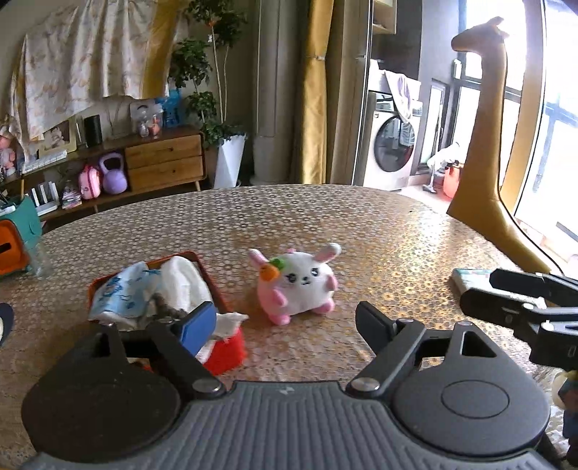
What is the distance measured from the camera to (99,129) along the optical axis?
4.627ft

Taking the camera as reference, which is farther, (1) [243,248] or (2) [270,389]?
(1) [243,248]

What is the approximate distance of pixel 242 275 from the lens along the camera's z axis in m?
0.459

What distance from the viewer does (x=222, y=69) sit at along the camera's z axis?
152.8 centimetres

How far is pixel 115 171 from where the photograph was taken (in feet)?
4.653

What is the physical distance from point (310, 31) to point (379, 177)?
3.995 feet

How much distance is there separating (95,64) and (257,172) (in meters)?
1.453

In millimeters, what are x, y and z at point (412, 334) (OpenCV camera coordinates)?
(45, 33, 85)

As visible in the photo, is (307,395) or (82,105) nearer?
(307,395)

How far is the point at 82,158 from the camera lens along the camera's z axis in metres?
1.281

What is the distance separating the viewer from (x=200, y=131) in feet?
5.193

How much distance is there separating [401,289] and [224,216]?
0.419 metres

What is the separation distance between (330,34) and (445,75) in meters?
1.422

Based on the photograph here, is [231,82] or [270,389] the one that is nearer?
[270,389]

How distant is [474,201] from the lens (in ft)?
2.693

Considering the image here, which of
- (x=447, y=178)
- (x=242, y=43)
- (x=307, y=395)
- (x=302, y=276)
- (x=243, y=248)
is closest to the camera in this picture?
(x=307, y=395)

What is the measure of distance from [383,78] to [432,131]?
96.0cm

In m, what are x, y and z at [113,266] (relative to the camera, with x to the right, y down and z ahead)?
(-0.339, 0.050, 0.454)

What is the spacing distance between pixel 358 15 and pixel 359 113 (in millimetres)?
686

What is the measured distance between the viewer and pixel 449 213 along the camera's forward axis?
942 mm

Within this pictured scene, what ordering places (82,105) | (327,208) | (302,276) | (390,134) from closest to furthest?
(302,276), (327,208), (82,105), (390,134)

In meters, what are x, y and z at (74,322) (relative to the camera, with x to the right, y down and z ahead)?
(-0.344, 0.134, 0.327)

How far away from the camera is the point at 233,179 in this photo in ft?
6.208
